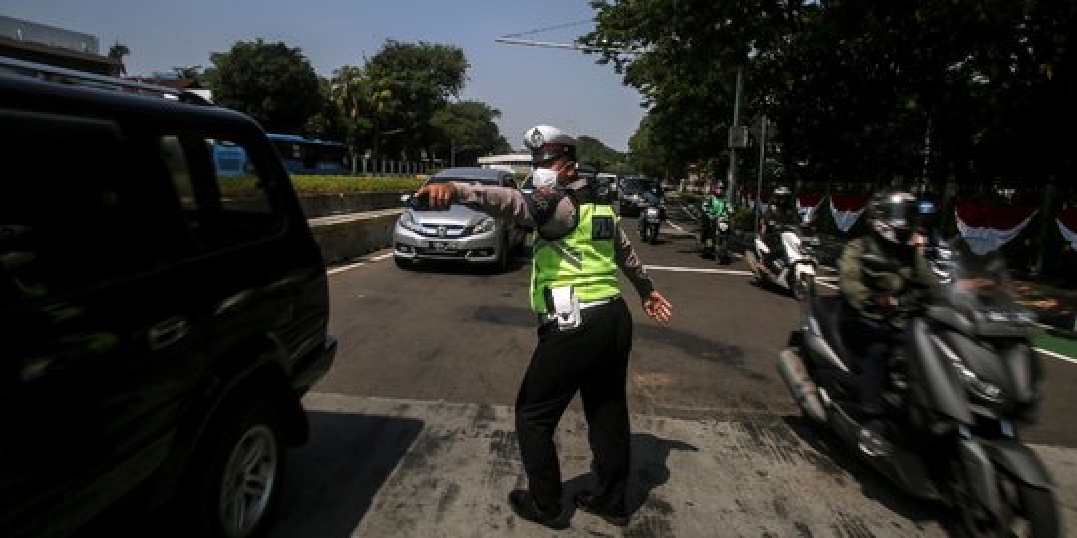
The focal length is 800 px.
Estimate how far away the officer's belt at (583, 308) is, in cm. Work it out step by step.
Endpoints: (539, 322), (621, 295)
Real span ≈ 36.8 cm
Span in pixels = √((621 - 539)² + (322 - 295)²) = 86 px
Depth = focal length · real span / span in pixels = 800 · 36.8 / 86 = 342.3 cm
